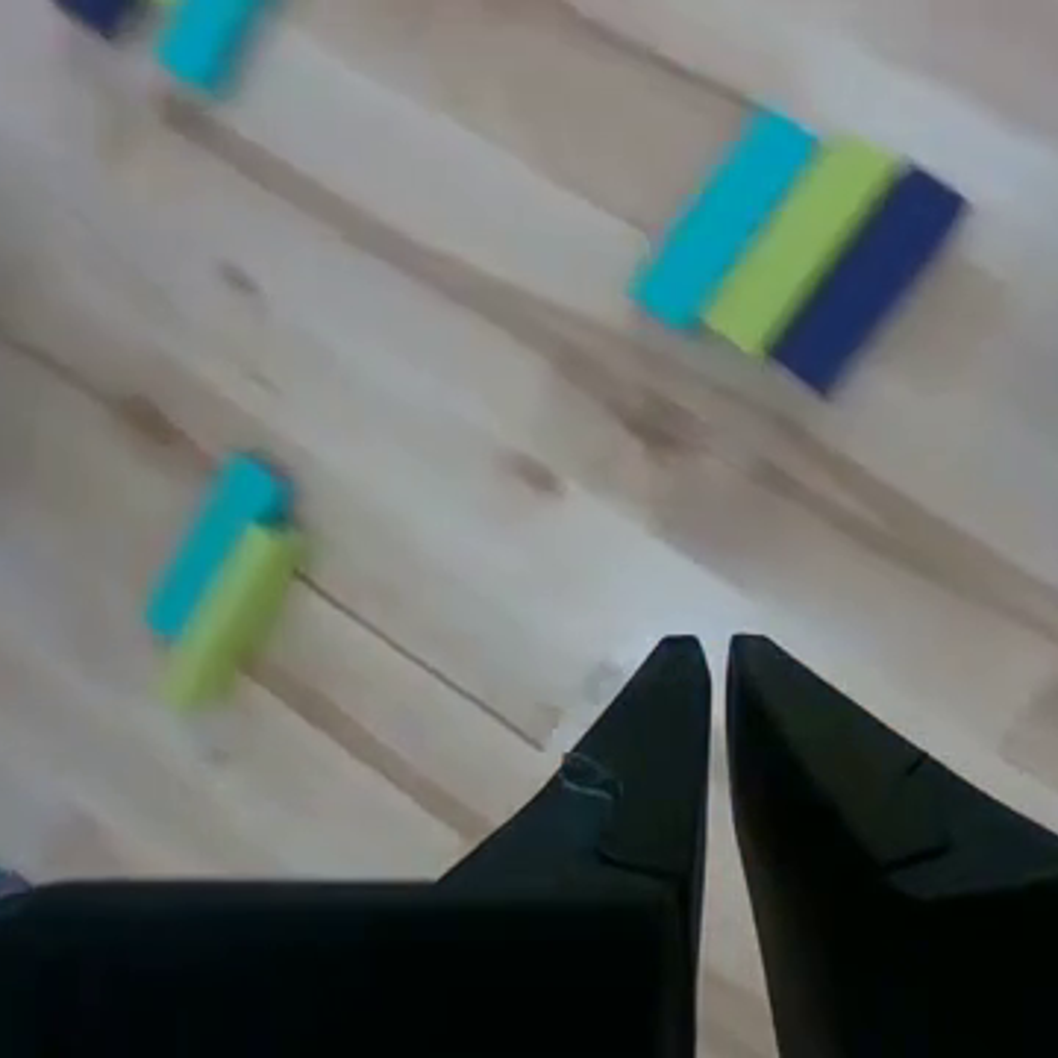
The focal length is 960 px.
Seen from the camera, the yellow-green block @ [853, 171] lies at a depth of 307 millimetres.
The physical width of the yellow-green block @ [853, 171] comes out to 25 millimetres.
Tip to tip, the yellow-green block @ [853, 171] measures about 76 millimetres.
